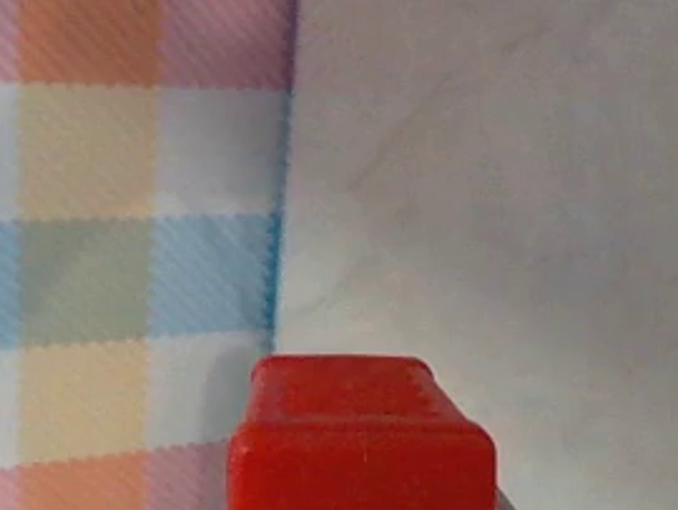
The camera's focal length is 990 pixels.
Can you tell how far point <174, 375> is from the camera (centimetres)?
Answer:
70.0 centimetres from the camera.
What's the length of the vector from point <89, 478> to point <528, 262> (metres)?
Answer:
It's about 0.414 metres.
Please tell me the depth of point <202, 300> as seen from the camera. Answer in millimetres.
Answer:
Somewhere near 691 millimetres.
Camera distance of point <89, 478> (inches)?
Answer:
That's 27.3 inches.
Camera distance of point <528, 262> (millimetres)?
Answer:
The camera is 407 millimetres from point <528, 262>.
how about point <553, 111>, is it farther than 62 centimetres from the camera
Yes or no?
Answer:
no
